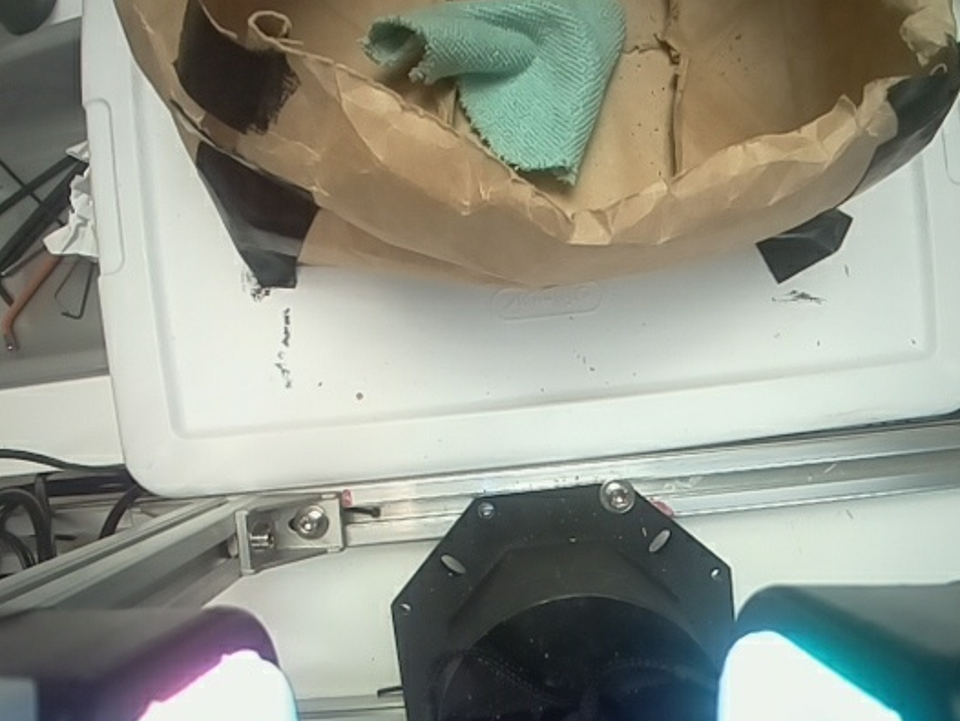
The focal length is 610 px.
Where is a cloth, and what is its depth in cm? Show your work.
Location: (522, 52)
Edges: (380, 18), (603, 96)
Span in pixels = √((603 - 380)² + (96 - 18)²) = 236 px
True span ≈ 9.2 cm
Distance from the camera = focal length · true span / span in pixels = 610 · 9.2 / 236 = 23.8 cm
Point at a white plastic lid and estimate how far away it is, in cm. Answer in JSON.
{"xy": [530, 378], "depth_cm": 27.4}
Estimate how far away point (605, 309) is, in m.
0.270
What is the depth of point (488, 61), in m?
0.227
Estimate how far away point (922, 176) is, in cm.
26.1
